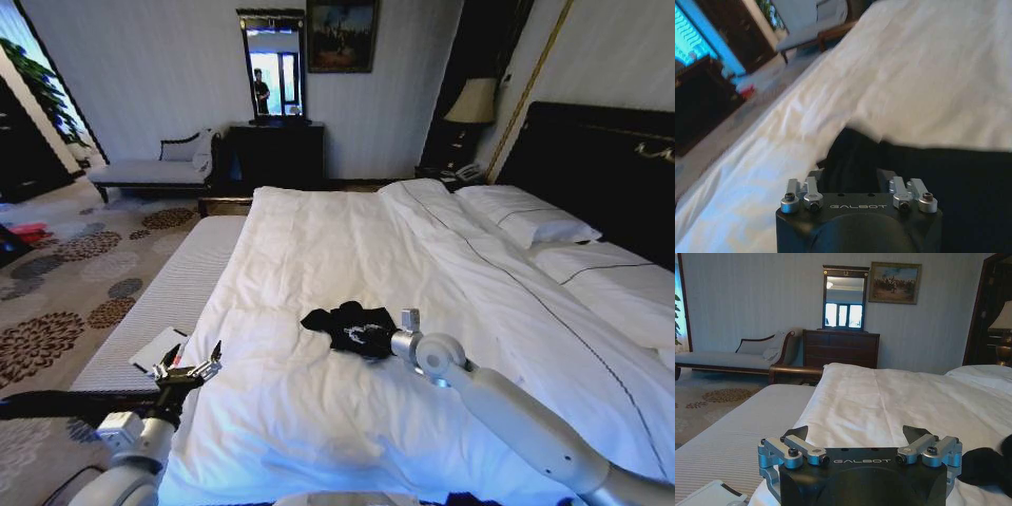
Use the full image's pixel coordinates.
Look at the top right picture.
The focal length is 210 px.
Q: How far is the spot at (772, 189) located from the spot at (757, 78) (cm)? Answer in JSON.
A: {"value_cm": 400.3}
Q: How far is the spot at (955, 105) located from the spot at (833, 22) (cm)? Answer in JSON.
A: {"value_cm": 295.4}
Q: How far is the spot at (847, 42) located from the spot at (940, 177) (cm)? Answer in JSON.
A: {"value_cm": 84.6}
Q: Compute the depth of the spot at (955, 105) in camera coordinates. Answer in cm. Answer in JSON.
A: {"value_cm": 39.0}
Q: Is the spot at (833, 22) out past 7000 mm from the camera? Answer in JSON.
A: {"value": false}
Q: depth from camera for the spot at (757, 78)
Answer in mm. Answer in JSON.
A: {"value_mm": 3980}
